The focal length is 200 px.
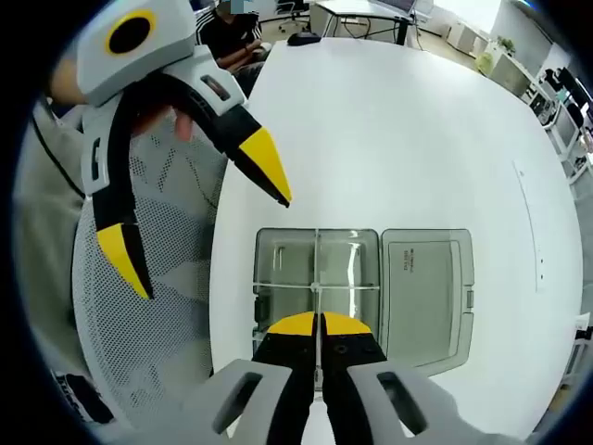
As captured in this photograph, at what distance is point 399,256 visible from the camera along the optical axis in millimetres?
189

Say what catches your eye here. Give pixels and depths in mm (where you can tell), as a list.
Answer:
- white tabletop [398, 130]: 271 mm
- open clear compartment box [317, 269]
- thin clear divider [316, 301]

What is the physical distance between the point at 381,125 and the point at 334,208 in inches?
6.64

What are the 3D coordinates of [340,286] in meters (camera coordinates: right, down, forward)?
(0.033, 0.069, 0.213)

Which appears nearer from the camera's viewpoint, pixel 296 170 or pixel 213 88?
pixel 213 88

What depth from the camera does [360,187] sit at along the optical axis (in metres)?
0.25

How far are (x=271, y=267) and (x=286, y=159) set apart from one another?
0.489ft

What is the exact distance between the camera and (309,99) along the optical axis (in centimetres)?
30.2

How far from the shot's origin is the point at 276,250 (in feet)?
0.75

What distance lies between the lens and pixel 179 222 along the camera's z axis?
22.4 cm

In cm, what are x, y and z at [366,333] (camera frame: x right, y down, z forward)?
(2.6, 5.1, 8.0)

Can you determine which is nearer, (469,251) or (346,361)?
(346,361)

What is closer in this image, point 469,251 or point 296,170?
point 469,251

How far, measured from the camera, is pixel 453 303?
175 millimetres

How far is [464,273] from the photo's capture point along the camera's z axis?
17.2cm

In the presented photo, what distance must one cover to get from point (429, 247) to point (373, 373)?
0.585 ft

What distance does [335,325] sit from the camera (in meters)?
0.09

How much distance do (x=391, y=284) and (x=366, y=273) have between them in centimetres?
3.5
